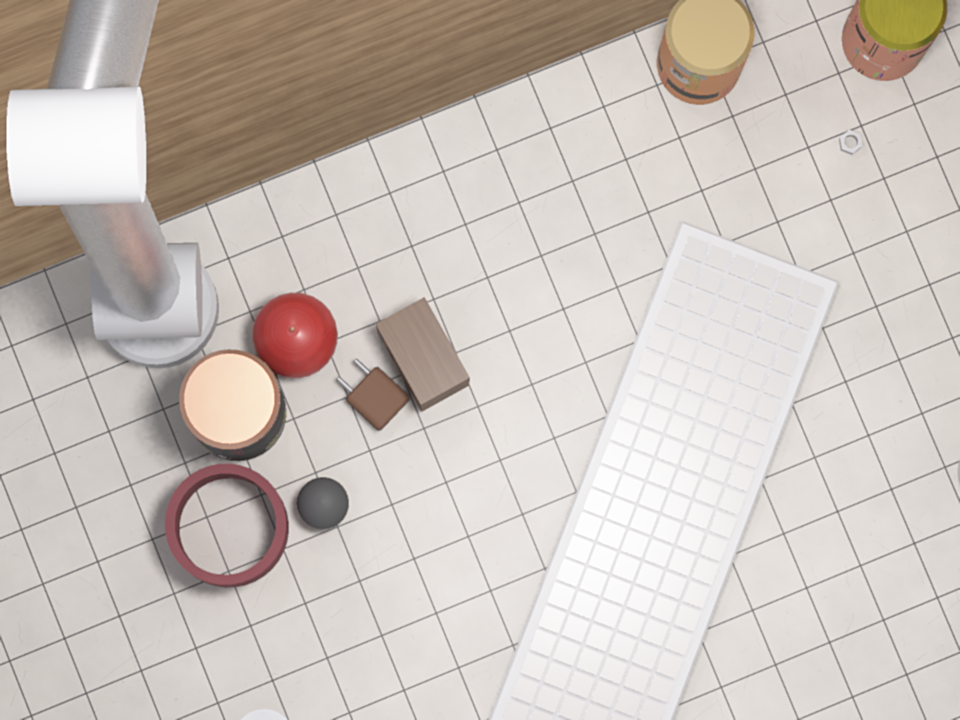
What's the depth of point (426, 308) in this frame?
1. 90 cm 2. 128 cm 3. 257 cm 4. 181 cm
3.
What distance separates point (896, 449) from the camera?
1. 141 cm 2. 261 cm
2.
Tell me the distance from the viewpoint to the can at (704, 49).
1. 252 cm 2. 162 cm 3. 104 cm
1.
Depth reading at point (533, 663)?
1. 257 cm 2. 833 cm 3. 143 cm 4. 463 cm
1.
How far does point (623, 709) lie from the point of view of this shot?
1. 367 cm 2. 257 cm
2.
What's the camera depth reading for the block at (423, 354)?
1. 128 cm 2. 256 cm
2.
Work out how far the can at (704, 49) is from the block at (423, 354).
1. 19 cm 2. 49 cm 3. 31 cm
3.
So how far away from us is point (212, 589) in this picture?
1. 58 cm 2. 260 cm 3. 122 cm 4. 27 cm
2.
